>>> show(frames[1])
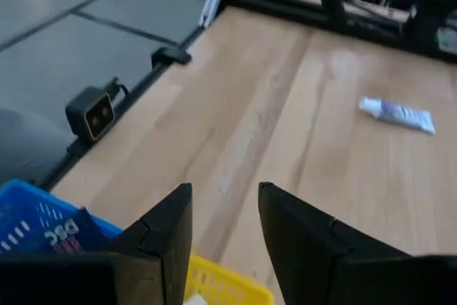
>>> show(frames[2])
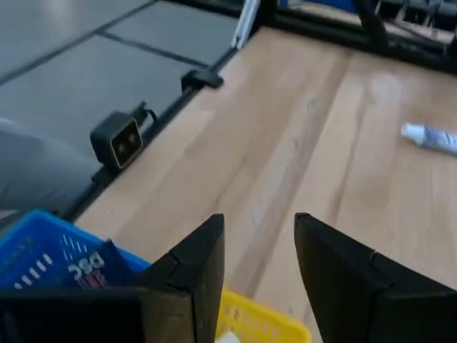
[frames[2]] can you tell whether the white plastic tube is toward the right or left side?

Right

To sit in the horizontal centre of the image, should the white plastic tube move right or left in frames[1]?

Left

